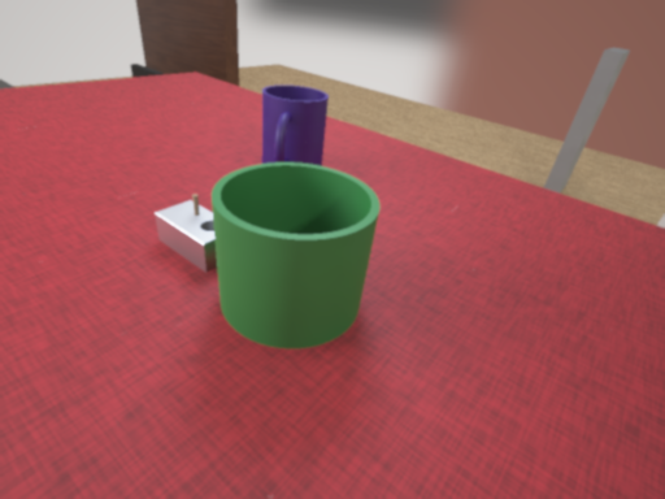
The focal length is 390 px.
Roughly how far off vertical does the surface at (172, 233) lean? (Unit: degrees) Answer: 1
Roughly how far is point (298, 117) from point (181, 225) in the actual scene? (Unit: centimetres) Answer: 17.4
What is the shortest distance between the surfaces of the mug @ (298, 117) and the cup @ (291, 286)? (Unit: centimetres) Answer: 10.9
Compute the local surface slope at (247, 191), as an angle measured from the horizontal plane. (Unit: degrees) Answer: 90
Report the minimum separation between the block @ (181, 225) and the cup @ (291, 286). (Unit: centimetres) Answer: 1.3
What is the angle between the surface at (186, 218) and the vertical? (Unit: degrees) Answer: 89
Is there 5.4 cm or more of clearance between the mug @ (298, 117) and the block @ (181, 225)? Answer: yes
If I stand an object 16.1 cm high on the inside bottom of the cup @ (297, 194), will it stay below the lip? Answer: no
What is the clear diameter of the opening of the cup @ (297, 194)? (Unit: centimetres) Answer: 8.8
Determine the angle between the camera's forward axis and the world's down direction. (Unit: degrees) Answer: 56
